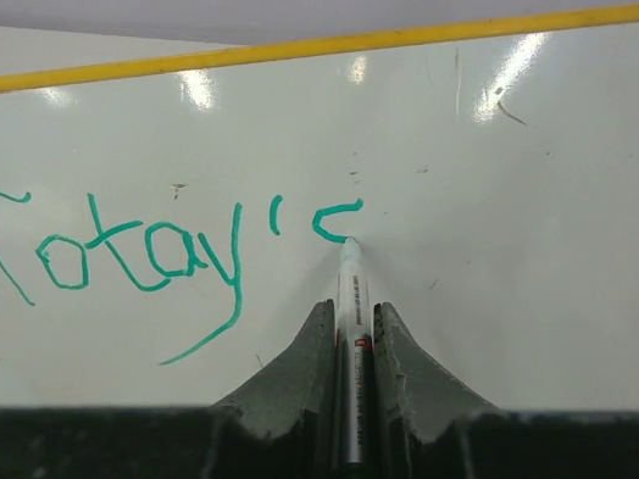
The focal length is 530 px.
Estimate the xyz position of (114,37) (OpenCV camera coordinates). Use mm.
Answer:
(-244, -242, 656)

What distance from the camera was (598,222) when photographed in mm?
189

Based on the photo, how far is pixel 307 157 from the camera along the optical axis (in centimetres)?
20.2

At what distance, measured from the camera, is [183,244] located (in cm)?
22.4

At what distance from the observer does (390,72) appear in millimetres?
187

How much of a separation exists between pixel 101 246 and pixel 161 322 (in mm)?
41

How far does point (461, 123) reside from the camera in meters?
0.19

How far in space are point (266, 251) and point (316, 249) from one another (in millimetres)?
21

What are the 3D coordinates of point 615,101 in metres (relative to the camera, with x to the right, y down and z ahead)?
(0.102, -0.048, 0.175)

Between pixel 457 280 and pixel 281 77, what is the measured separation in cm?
10.3

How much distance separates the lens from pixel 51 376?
26.0cm

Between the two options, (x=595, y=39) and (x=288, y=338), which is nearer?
(x=595, y=39)

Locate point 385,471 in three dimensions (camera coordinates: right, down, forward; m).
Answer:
(0.011, 0.037, 0.083)

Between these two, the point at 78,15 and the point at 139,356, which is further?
the point at 78,15

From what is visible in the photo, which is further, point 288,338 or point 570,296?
point 288,338

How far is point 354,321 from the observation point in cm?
13.8

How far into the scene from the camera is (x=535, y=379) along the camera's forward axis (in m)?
0.21

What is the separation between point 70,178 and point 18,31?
23.37 inches

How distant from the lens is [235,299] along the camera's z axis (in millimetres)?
229

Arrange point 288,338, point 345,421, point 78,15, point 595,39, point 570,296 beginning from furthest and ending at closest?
point 78,15, point 288,338, point 570,296, point 595,39, point 345,421

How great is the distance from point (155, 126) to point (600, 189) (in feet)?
0.55

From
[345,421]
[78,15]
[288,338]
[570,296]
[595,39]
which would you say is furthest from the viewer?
[78,15]

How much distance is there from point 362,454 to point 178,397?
18.4 cm
